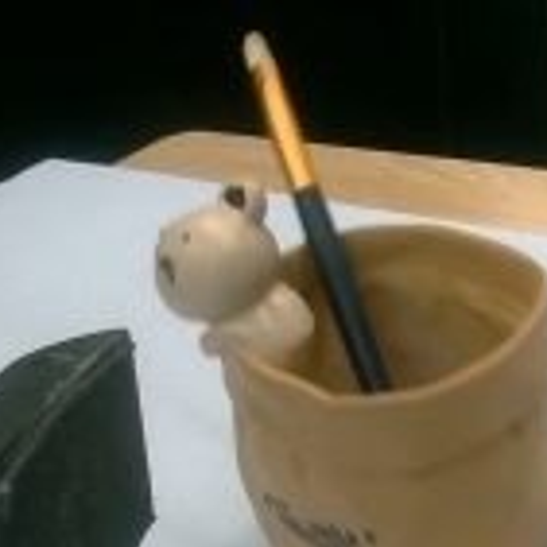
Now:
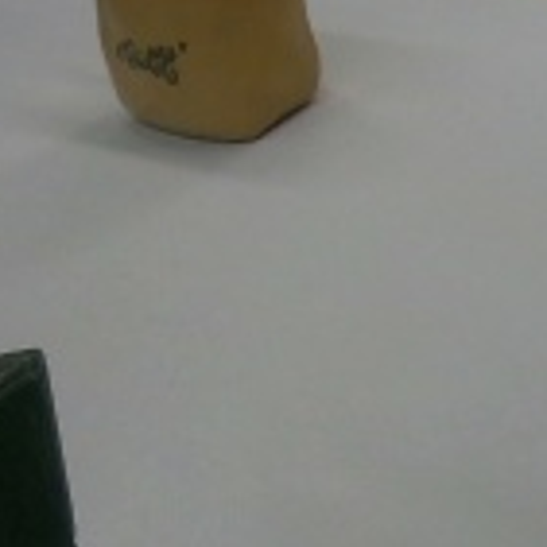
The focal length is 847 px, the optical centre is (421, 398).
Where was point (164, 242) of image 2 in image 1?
out of view
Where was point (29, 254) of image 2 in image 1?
out of view
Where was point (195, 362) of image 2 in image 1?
out of view
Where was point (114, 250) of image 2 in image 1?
out of view
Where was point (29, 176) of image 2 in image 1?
out of view
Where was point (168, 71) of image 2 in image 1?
out of view
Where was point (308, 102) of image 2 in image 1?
out of view
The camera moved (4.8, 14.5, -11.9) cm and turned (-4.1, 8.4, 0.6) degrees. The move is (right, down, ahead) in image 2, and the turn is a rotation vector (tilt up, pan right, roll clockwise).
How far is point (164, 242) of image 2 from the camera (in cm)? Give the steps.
Match in image 1: out of view, so can't triangulate
Depth ~ 27.9 cm
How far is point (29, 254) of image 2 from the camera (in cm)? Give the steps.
Match in image 1: out of view, so can't triangulate
Depth ~ 28.2 cm
